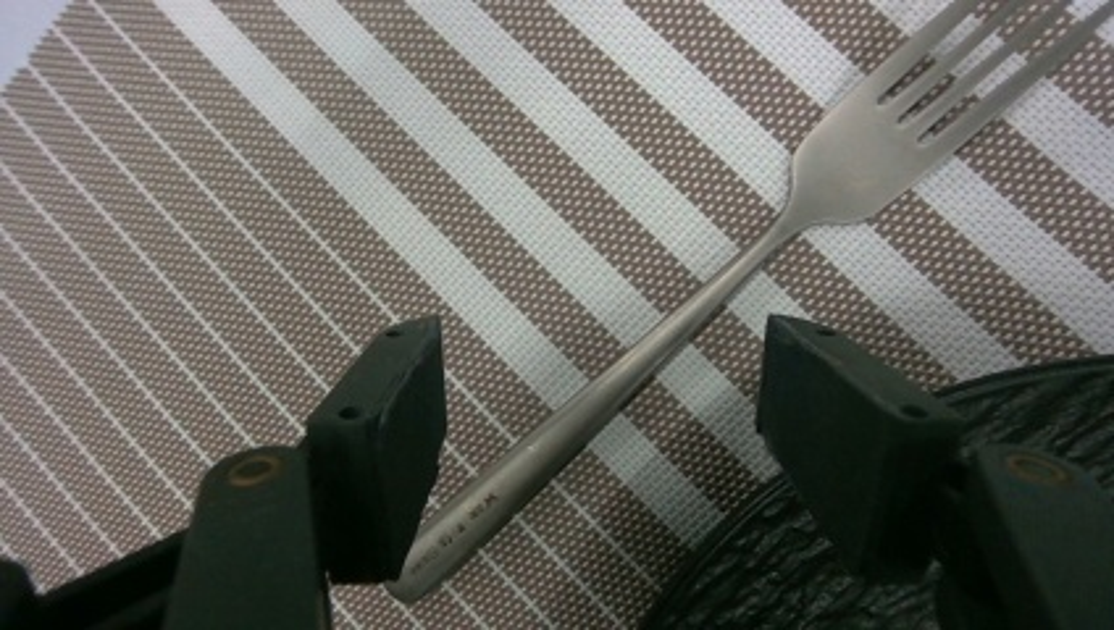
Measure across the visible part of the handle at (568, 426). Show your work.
True size ≈ 12.9 cm
Edge pixels: (391, 593), (784, 225)
Size in the image = √((784 - 391)² + (593 - 225)²) = 538 px
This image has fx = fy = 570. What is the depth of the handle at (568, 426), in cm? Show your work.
Depth = focal length · true size / size in the image = 570 · 12.9 / 538 = 13.7 cm
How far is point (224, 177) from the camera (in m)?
0.148
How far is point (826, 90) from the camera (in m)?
0.127
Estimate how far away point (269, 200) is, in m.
0.146
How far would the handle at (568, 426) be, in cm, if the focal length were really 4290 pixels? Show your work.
Depth = focal length · true size / size in the image = 4290 · 12.9 / 538 = 102.9 cm
